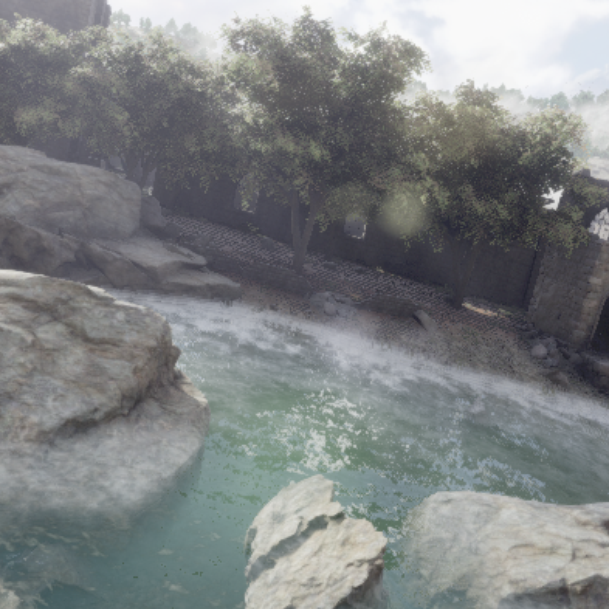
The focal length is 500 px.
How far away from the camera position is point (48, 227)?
17.7 meters

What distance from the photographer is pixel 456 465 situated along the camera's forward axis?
14.2 metres

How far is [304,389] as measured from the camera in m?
16.5

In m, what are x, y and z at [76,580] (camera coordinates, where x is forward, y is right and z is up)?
(7.97, -3.14, -3.88)

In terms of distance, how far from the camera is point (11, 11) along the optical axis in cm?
3252

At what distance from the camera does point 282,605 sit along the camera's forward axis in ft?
22.7

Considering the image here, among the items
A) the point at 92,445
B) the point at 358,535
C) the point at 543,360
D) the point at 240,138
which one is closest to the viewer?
the point at 358,535

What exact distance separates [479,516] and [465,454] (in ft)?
17.1

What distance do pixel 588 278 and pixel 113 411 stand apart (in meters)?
23.4

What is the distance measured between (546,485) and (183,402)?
10803mm

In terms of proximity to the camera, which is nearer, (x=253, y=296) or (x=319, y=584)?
(x=319, y=584)

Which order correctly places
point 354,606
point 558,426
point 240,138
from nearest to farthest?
1. point 354,606
2. point 558,426
3. point 240,138

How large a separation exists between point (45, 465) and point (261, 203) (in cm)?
3003

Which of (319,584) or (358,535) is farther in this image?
(358,535)

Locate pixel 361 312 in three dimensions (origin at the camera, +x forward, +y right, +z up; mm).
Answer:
(22904, 2781, -313)

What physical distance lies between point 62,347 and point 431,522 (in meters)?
7.59

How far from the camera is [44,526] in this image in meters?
8.37

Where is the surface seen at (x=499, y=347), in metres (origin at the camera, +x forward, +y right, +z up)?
(23.59, 9.74, -2.14)

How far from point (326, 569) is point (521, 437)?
11604mm

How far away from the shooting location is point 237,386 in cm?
1558

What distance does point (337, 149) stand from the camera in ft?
68.2

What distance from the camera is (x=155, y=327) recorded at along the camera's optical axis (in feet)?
34.6
